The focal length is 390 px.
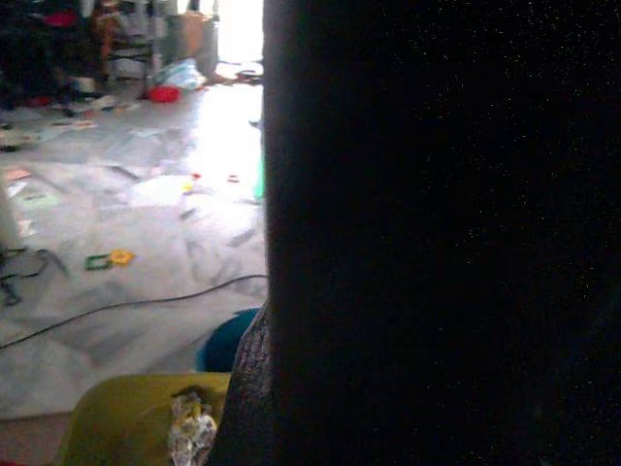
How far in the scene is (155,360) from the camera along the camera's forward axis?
0.956 m

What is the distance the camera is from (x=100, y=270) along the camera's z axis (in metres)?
1.200

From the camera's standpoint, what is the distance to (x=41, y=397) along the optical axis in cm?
85.5

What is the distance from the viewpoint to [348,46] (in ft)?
0.186

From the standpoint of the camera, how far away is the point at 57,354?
936mm

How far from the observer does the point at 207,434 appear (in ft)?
1.636

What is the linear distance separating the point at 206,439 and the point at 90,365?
0.596 m

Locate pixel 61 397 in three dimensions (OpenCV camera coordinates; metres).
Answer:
(-0.547, 0.371, 0.858)

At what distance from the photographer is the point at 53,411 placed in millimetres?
835

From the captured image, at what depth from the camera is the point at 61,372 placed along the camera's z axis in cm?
90.2

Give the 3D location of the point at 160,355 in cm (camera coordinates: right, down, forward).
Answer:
(-37.3, 31.6, 96.9)

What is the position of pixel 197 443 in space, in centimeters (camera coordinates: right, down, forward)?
(-13.9, 26.4, 48.0)

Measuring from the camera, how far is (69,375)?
900 mm
